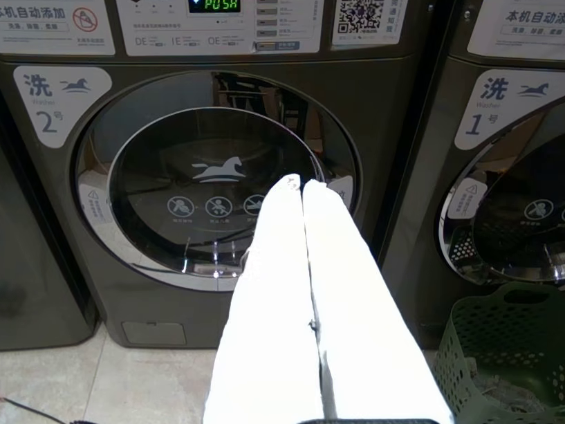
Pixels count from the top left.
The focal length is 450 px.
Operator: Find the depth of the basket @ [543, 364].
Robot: ~1.210 m
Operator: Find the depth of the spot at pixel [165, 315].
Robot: ~1.120 m
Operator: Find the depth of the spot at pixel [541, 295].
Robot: ~1.057 m
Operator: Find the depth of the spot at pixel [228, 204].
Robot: ~0.885 m
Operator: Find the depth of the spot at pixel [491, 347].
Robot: ~1.191 m
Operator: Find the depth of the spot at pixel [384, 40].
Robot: ~0.676 m
